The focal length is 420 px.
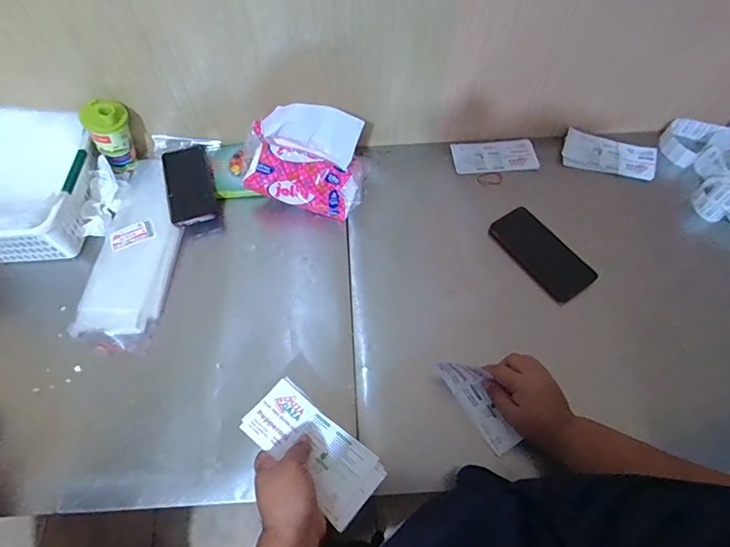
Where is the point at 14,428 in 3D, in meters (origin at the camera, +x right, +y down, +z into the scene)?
(-0.465, 0.206, 0.538)

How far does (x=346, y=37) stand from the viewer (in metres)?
0.62

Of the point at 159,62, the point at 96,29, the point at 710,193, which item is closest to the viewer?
the point at 96,29

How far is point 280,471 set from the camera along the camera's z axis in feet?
1.39

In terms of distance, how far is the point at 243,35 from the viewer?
1.995 feet

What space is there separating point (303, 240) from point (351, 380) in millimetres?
252

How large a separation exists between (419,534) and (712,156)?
0.78 meters

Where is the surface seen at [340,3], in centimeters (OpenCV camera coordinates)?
(-3.6, -37.6, 57.2)

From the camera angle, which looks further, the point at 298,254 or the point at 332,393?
the point at 298,254

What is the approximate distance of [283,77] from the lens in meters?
0.68

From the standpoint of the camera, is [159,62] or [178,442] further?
[159,62]

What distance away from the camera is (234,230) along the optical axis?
28.68 inches

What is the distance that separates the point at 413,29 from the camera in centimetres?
61.4

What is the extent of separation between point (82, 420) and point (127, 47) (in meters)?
0.54

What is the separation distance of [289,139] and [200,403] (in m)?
0.42

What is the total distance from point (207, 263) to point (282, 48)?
14.06 inches

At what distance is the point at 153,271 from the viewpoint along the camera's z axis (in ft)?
2.07

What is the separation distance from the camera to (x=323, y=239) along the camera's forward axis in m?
0.70

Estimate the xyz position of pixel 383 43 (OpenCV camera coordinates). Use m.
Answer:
(0.028, -0.354, 0.636)

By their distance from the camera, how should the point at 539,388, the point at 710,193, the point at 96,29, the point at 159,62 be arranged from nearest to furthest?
the point at 539,388, the point at 96,29, the point at 159,62, the point at 710,193

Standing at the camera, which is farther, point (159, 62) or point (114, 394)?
point (159, 62)

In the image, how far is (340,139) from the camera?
0.65 meters

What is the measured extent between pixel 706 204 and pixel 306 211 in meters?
0.65
